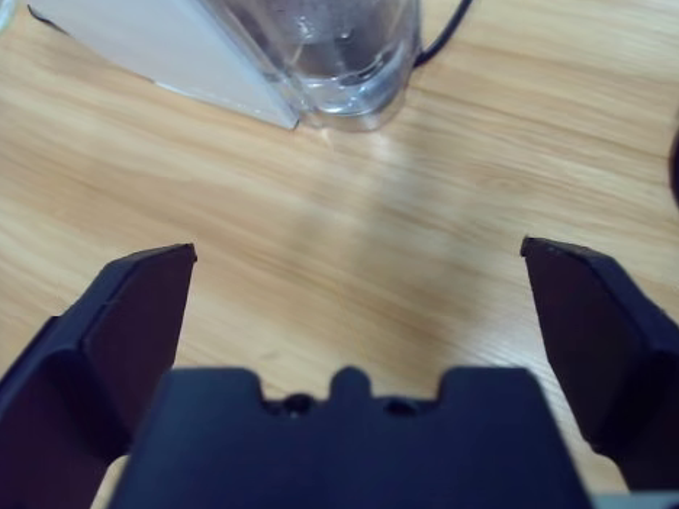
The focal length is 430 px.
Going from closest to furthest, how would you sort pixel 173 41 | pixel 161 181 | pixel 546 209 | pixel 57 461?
1. pixel 57 461
2. pixel 173 41
3. pixel 546 209
4. pixel 161 181

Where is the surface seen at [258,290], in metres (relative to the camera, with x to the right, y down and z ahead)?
(-0.055, 0.025, 0.296)

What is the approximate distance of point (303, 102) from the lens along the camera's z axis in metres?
0.27

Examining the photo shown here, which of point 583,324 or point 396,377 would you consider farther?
point 396,377

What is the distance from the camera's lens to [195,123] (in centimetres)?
32.6

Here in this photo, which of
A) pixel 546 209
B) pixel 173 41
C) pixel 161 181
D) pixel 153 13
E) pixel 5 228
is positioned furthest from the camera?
pixel 5 228

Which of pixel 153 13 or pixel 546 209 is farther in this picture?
pixel 546 209

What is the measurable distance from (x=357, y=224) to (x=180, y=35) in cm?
14.3

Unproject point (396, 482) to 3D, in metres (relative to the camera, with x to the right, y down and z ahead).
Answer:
(0.006, 0.024, 0.044)

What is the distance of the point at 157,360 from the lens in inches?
3.87

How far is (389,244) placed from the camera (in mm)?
277

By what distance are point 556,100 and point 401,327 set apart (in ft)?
0.55

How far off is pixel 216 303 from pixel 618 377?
265 millimetres

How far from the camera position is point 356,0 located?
18.1 centimetres

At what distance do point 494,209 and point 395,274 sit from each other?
0.07 metres

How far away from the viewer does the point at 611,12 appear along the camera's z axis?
10.24 inches

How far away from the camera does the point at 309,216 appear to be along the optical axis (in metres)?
0.29

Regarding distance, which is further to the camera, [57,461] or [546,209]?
[546,209]

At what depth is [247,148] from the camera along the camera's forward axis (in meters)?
0.31

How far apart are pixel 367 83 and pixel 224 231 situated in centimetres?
14.2

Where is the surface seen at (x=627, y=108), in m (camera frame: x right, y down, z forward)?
(0.170, -0.086, 0.251)

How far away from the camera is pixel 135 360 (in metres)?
0.09

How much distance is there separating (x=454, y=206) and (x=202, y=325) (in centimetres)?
19.0
